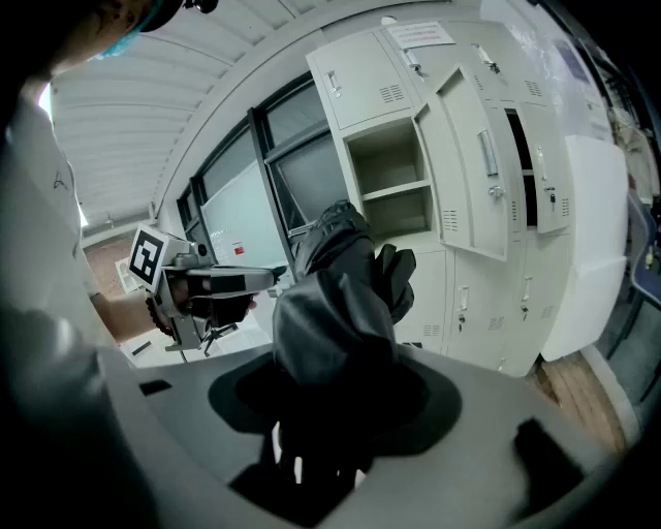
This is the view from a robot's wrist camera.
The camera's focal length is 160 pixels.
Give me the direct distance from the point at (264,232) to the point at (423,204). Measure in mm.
The actual distance between the point at (264,232) and the point at (423,204) is close to 1639 millimetres.
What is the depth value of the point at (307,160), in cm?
The point at (307,160) is at a depth of 133.0 centimetres.
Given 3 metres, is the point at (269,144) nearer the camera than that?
yes
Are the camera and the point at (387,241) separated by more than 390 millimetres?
yes
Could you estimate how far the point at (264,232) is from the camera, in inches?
Along the camera's viewing axis, the point at (264,232) is 69.0 inches out.
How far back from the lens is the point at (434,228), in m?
Seen from the camera, the point at (434,228) lies at a depth of 0.589 metres.
